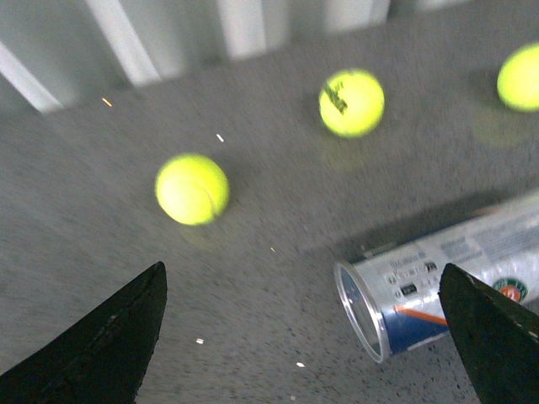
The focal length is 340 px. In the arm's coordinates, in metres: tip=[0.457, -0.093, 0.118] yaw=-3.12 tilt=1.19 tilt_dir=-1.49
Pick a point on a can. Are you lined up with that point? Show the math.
Can: at (388, 290)
Spot straight below the gripper: (314, 393)
Gap right in the picture ≈ 0.055 m
Gap up in the picture ≈ 0.049 m
Picture right, in the arm's axes = (cos(yaw), sin(yaw)) = (cos(-3.12), sin(-3.12)) = (-1.000, -0.022)
Picture up, in the arm's axes = (-sin(yaw), cos(yaw)) = (0.022, -1.000)
Move = gap right × picture right + gap up × picture up = 0.055 × (-1.000, -0.022) + 0.049 × (0.022, -1.000) = (-0.054, -0.050) m
New position = tip + move = (0.457, -0.093) + (-0.054, -0.050) = (0.403, -0.143) m
Length of the move = √((-0.054)² + (-0.050)²) = 0.074 m
Lined up (within 0.02 m)? 0.074 ≥ 0.02, so no
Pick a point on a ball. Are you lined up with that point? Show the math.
Ball: at (191, 184)
Spot straight below the gripper: (314, 393)
Gap right in the picture ≈ -0.098 m
Gap up in the picture ≈ 0.159 m
Picture right, in the arm's axes = (cos(yaw), sin(yaw)) = (cos(-3.12), sin(-3.12)) = (-1.000, -0.022)
Picture up, in the arm's axes = (-sin(yaw), cos(yaw)) = (0.022, -1.000)
Move = gap right × picture right + gap up × picture up = -0.098 × (-1.000, -0.022) + 0.159 × (0.022, -1.000) = (0.101, -0.157) m
New position = tip + move = (0.457, -0.093) + (0.101, -0.157) = (0.558, -0.250) m
Length of the move = √(0.101² + (-0.157)²) = 0.187 m
Lined up (within 0.02 m)? 0.187 ≥ 0.02, so no
